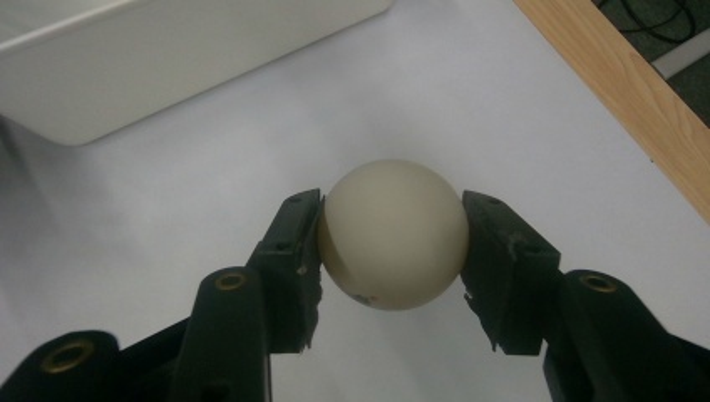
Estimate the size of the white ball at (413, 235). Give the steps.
True span ≈ 3.8 cm
Endpoints: (318, 235), (468, 235)
Span in pixels = 468 − 318 = 150 px
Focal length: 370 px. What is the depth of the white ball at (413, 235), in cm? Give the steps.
Distance = focal length × true span / span in pixels = 370 × 3.8 / 150 = 9.4 cm
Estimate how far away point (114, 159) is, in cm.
23.7
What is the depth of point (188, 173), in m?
0.241
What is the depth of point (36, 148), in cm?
23.3
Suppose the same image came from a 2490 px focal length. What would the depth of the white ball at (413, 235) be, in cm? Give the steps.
Distance = focal length × true span / span in pixels = 2490 × 3.8 / 150 = 63.1 cm
